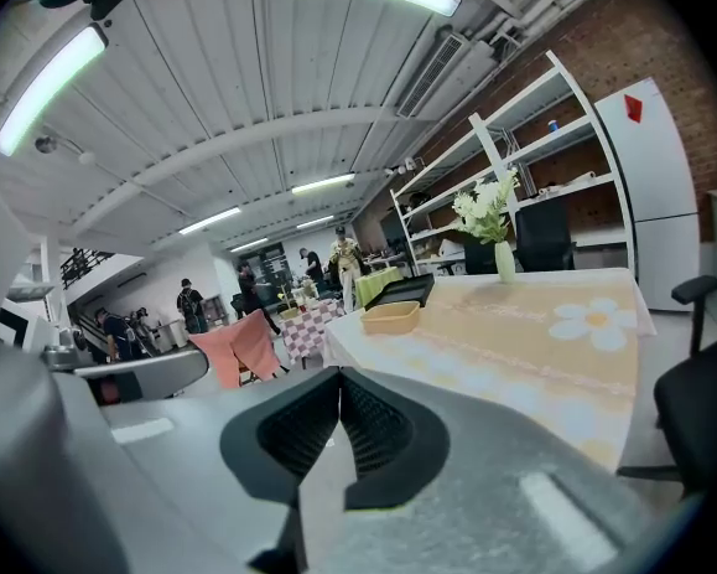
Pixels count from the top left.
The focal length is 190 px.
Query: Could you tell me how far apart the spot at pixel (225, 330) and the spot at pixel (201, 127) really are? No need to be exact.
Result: ~2.1 metres
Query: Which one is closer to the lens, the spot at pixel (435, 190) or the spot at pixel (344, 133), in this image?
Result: the spot at pixel (344, 133)
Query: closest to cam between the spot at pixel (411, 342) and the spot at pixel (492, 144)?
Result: the spot at pixel (411, 342)
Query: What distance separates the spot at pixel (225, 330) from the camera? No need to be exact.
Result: ~1.2 metres
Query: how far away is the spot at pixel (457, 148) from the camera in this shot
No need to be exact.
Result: ~1.7 metres
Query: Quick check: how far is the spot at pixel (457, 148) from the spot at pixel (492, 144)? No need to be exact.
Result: ~0.5 metres
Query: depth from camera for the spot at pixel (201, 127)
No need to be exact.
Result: ~1.2 metres
